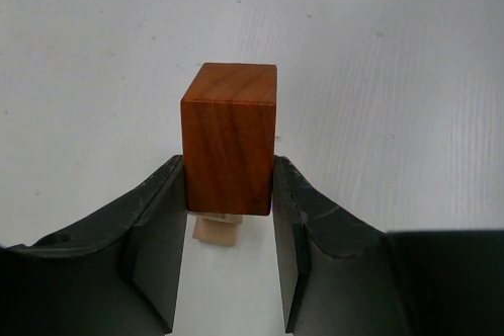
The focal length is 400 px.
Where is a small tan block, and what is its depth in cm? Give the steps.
Location: (219, 233)
Opposite edges: (195, 228), (236, 236)
Apparent span = sqrt((236 - 195)**2 + (236 - 228)**2) = 42 px
Real span ~ 3.0 cm
Distance = focal length * real span / apparent span = 400 * 3.0 / 42 = 28.6 cm
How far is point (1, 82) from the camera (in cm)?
36.5
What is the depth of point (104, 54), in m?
0.36
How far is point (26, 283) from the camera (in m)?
0.05
